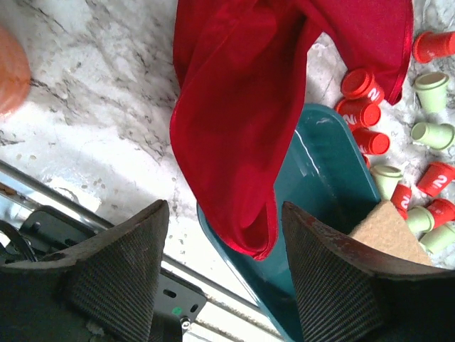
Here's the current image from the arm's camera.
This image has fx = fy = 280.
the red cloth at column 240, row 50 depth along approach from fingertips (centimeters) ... 17.6
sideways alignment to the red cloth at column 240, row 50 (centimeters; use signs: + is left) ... -1.9
